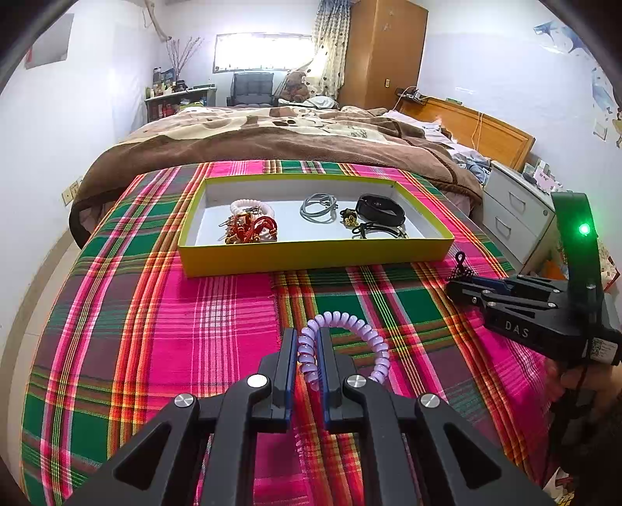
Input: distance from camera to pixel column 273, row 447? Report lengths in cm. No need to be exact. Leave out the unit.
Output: 11
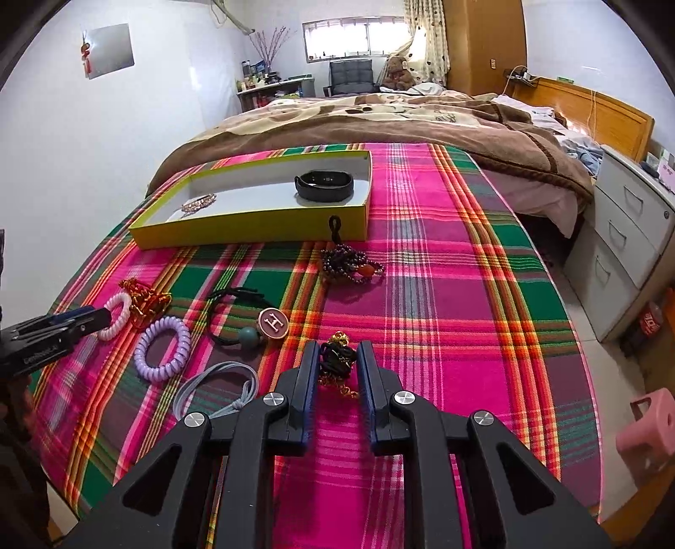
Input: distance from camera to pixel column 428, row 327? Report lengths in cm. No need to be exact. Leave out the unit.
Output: 15
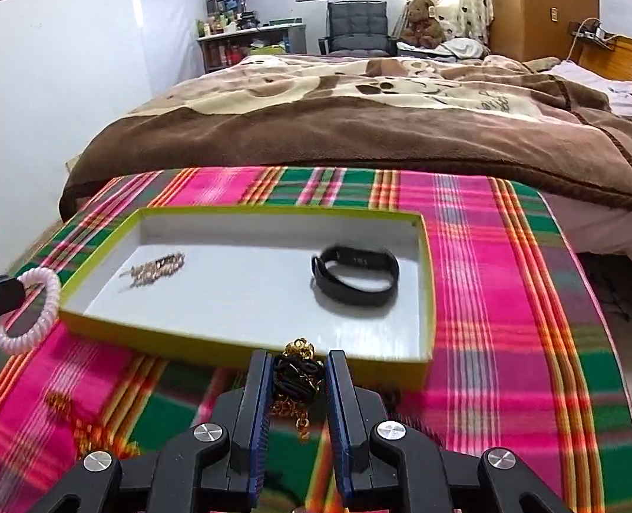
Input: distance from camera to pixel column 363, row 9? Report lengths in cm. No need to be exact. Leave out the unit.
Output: 225
